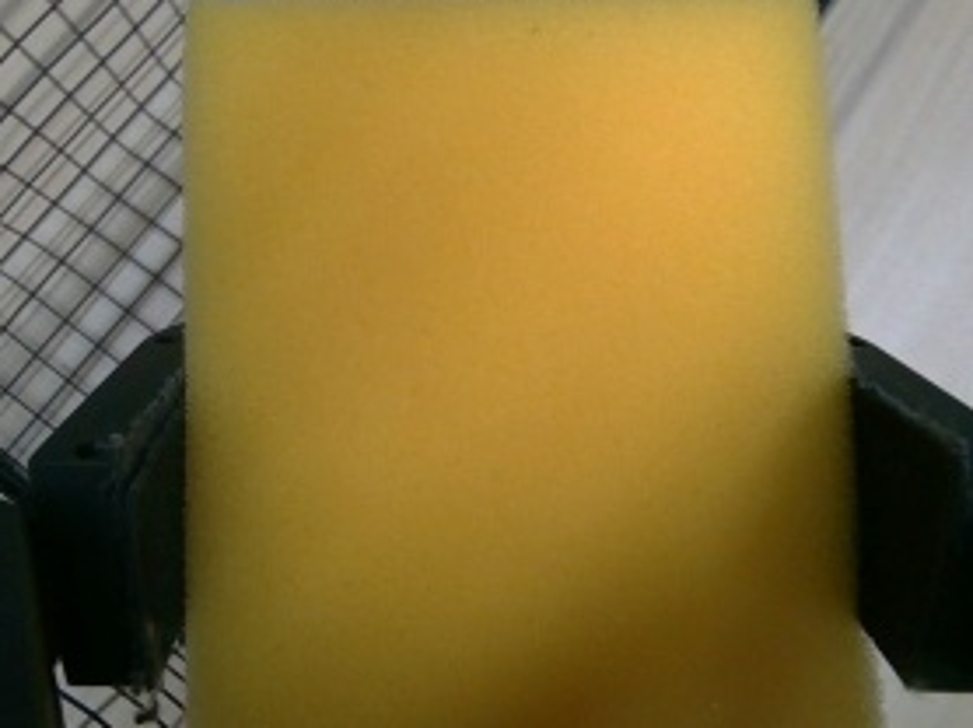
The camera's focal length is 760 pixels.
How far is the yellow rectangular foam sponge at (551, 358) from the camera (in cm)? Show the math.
Real span ~ 6.7 cm
Edge pixels: (187, 358), (845, 358)
Apparent span = 845 - 187 = 658 px
Depth = focal length * real span / apparent span = 760 * 6.7 / 658 = 7.7 cm
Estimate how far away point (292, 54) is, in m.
0.076
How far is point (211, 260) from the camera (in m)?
0.075
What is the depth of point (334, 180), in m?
0.075
